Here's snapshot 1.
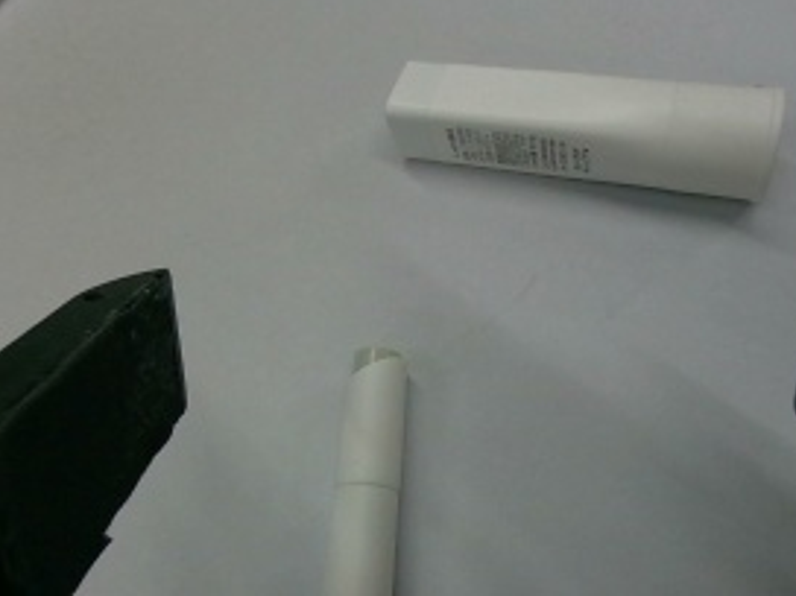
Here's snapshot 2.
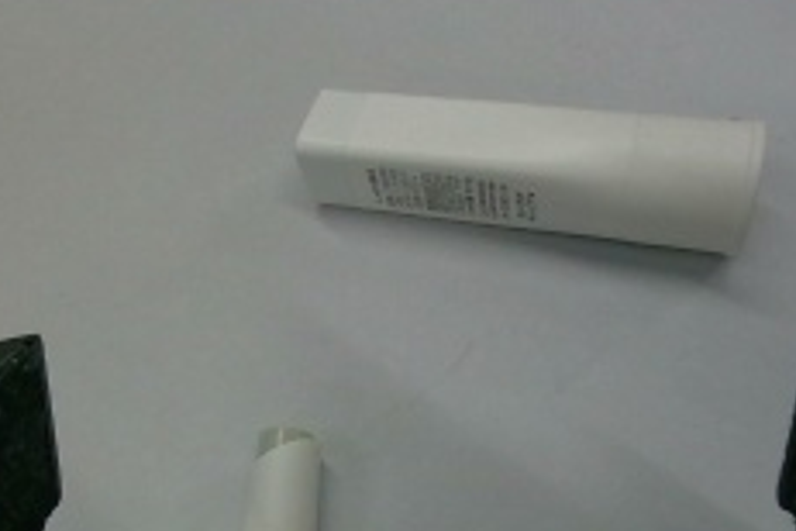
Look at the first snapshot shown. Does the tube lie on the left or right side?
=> right
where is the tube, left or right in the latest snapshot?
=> right
